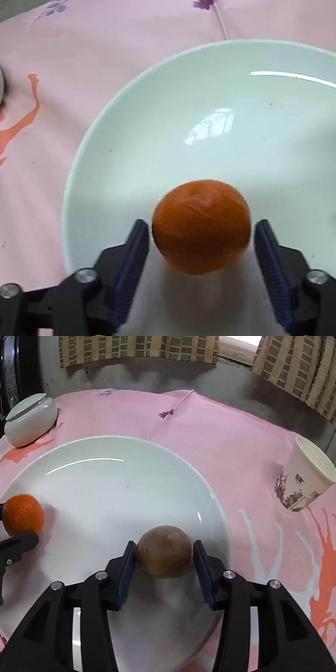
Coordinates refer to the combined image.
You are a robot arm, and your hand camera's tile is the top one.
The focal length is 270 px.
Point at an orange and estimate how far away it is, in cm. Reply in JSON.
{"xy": [201, 226], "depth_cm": 9.4}
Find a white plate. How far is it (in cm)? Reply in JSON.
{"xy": [288, 63], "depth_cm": 19.9}
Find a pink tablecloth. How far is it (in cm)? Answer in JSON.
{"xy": [112, 23], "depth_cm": 26.7}
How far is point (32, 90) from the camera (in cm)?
21.5
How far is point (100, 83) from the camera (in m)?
0.213
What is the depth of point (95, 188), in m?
0.143
